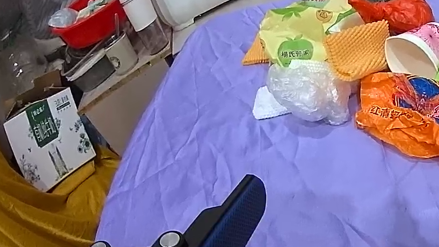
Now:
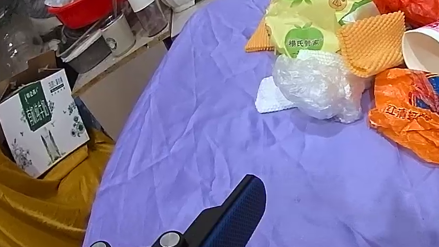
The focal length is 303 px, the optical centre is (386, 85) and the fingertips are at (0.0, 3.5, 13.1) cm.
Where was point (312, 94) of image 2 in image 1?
[302, 98]
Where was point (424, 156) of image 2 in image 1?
[407, 151]
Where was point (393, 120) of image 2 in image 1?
[377, 119]
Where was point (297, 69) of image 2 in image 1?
[288, 76]
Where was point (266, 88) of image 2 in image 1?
[262, 97]
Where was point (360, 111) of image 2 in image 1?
[348, 113]
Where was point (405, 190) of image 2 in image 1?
[390, 183]
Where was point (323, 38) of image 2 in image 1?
[312, 48]
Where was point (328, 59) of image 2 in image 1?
[317, 67]
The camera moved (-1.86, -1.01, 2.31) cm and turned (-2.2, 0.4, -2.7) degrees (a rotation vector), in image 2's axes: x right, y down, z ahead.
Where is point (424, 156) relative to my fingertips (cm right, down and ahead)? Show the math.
Match in image 1: (407, 151)
Lens distortion: small
With the camera's turn undone = (407, 151) rotated by (2.2, -0.4, 2.7) degrees = (402, 140)
Disparity in x = 402 - 424 = -22 px
Pixels from centre = 402 - 386 = 16 px
Depth = (focal length * move right - pixels from centre * move ahead) / disparity = (303 * (-1.86) - 16 * 2.31) / (-22) = (-563.58 - 36.96) / (-22) = -600.54 / (-22) = 27.3 cm
Right of the camera = (x - centre x) * depth / focal length = (424 - 386) * 27.3 / 303 = 3.4 cm
Down from the camera = (y - centre y) * depth / focal length = (156 - 85) * 27.3 / 303 = 6.4 cm
From the fingertips = (right, down, depth) - fingertips = (3.4, 6.4, 27.3) - (0.0, 3.5, 13.1) = (3.4, 2.9, 14.2) cm
Between the fingers? no
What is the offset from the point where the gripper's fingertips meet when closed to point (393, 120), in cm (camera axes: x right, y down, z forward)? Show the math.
Match in image 1: (377, 119)
Lens distortion: small
With the camera's turn undone = (377, 119) rotated by (2.2, -0.4, 2.7) degrees = (374, 107)
Disparity in x = 374 - 393 = -19 px
Pixels from centre = 374 - 386 = -12 px
Depth = (focal length * move right - pixels from centre * move ahead) / disparity = (303 * (-1.86) - (-12) * 2.31) / (-19) = (-563.58 - (-27.72)) / (-19) = -535.86 / (-19) = 28.2 cm
Right of the camera = (x - centre x) * depth / focal length = (393 - 386) * 28.2 / 303 = 0.7 cm
Down from the camera = (y - centre y) * depth / focal length = (120 - 85) * 28.2 / 303 = 3.3 cm
From the fingertips = (right, down, depth) - fingertips = (0.7, 3.3, 28.2) - (0.0, 3.5, 13.1) = (0.7, -0.2, 15.1) cm
Between the fingers? no
